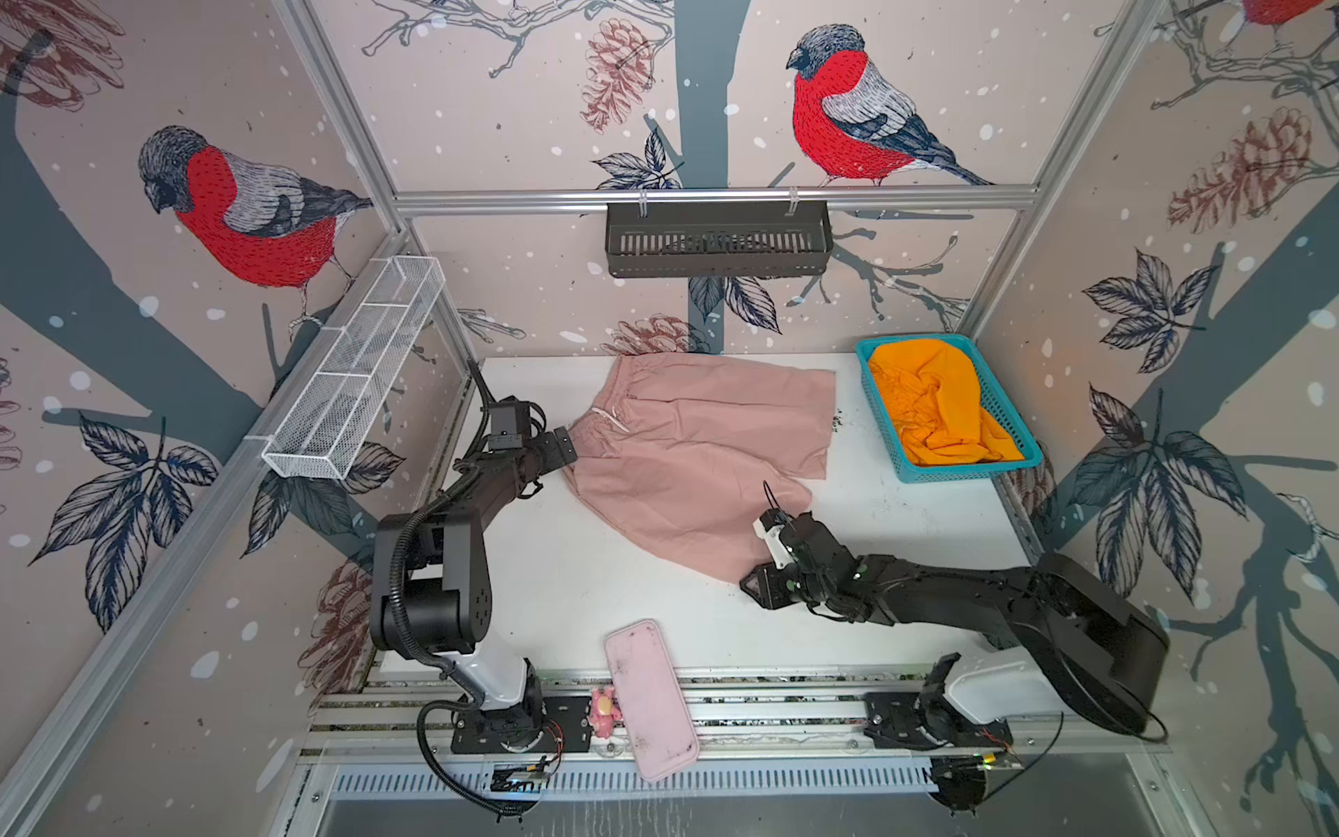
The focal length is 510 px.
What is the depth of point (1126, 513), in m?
0.765
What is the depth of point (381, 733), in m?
0.752
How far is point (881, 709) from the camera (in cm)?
75.2
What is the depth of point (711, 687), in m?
0.799
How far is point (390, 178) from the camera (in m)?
0.911
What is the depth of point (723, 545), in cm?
89.3
